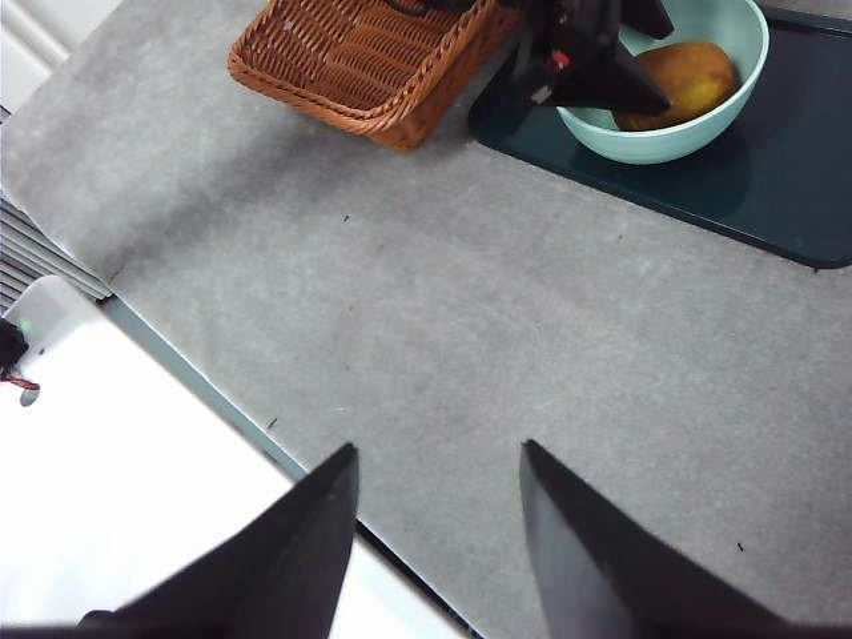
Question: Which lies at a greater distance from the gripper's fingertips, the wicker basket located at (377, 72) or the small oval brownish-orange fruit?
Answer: The wicker basket

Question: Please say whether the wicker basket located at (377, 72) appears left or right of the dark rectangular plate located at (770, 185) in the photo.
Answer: Left

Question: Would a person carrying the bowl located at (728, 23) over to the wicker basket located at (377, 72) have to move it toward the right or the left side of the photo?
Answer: Left

